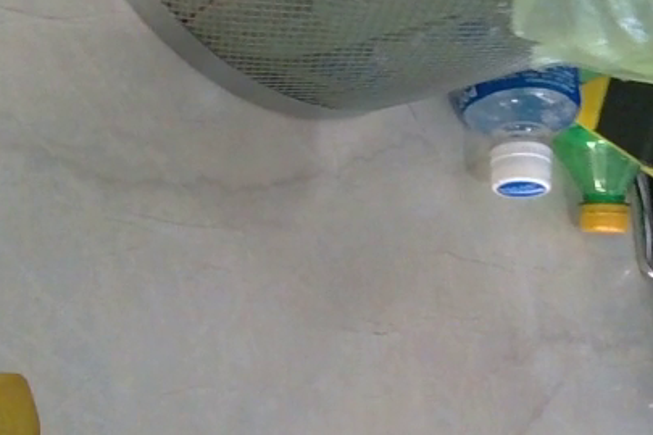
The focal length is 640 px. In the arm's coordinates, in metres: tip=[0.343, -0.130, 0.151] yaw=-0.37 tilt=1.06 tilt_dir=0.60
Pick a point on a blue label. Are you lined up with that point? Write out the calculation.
Blue label: at (558, 78)
Where the gripper would land if it went straight down: (28, 404)
Error right in the image ≈ 0.205 m
Error up in the image ≈ 0.154 m
Image right, in the arm's axes = (cos(yaw), sin(yaw)) = (cos(-0.37), sin(-0.37)) = (0.932, -0.362)
Image up, in the arm's axes = (-sin(yaw), cos(yaw)) = (0.362, 0.932)
Move = error right * image right + error up * image up = 0.205 * (0.932, -0.362) + 0.154 * (0.362, 0.932) = (0.247, 0.069) m
Target = tip + move = (0.343, -0.130) + (0.247, 0.069) = (0.590, -0.061) m
Distance to move = sqrt(0.247^2 + 0.069^2) = 0.256 m
Lined up (within 0.02 m)? 0.256 >= 0.02, so no
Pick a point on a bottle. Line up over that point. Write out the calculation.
Bottle: at (519, 110)
Where the gripper would land if it went straight down: (28, 404)
Error right in the image ≈ 0.198 m
Error up in the image ≈ 0.139 m
Image right, in the arm's axes = (cos(yaw), sin(yaw)) = (cos(-0.37), sin(-0.37)) = (0.932, -0.362)
Image up, in the arm's axes = (-sin(yaw), cos(yaw)) = (0.362, 0.932)
Move = error right * image right + error up * image up = 0.198 * (0.932, -0.362) + 0.139 * (0.362, 0.932) = (0.235, 0.058) m
Target = tip + move = (0.343, -0.130) + (0.235, 0.058) = (0.578, -0.072) m
Distance to move = sqrt(0.235^2 + 0.058^2) = 0.242 m
Lined up already (within 0.02 m)? 0.242 >= 0.02, so no
